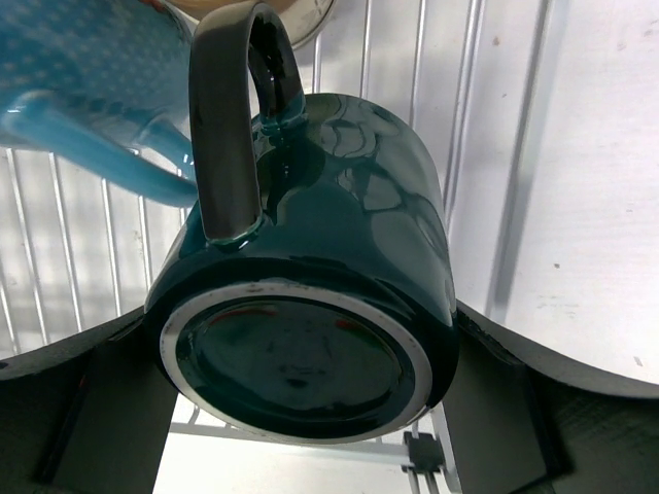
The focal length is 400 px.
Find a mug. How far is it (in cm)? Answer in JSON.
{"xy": [301, 306], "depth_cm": 8.8}
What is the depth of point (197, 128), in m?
0.079
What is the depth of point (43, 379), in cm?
7.1
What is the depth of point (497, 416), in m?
0.088
